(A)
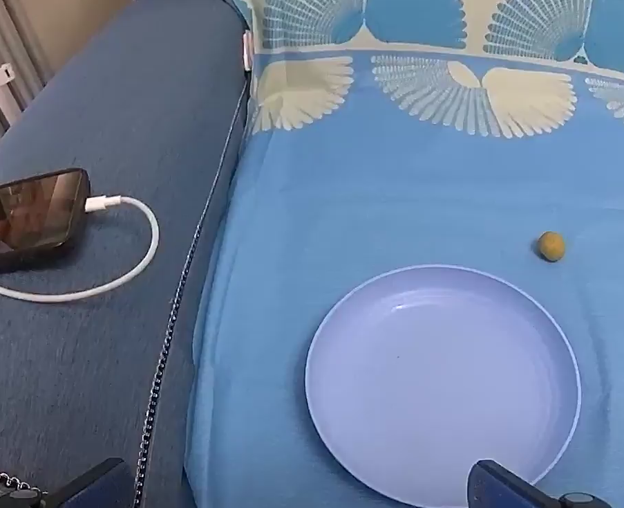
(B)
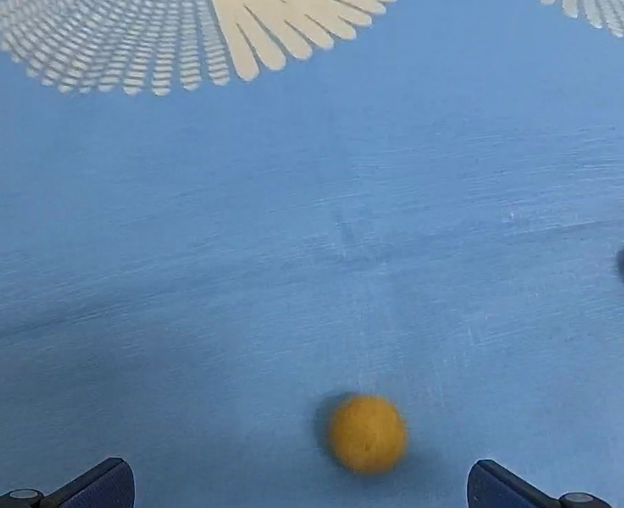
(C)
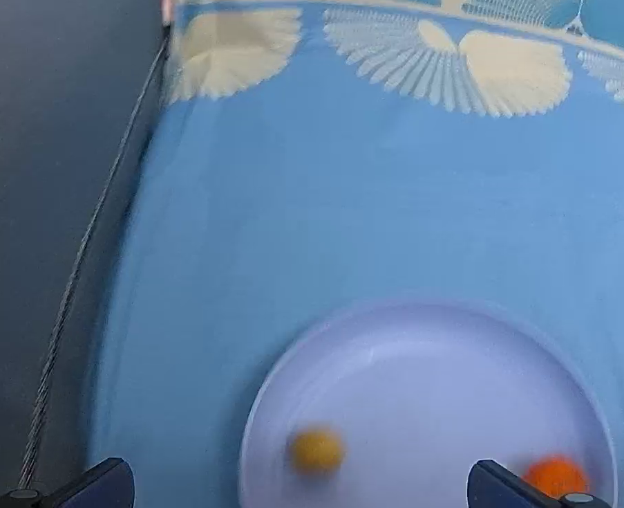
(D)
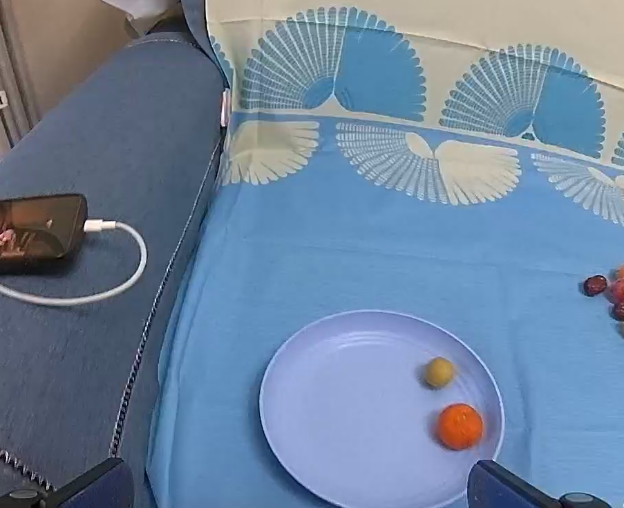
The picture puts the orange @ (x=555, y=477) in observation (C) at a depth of 21.9 cm.
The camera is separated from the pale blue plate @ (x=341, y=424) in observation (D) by 39.7 cm.
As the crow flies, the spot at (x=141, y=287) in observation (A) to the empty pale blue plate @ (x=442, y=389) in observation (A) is 22.6 cm.
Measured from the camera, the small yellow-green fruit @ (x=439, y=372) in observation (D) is 42.0 cm away.
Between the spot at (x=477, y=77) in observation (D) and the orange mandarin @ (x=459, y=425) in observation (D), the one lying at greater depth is the spot at (x=477, y=77) in observation (D).
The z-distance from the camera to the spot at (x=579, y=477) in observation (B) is 14.3 cm.
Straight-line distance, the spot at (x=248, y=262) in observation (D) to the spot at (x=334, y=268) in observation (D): 9.3 cm.
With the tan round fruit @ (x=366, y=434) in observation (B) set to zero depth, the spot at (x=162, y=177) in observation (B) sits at 5.3 cm.
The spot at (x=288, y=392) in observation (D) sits 41.2 cm from the camera.
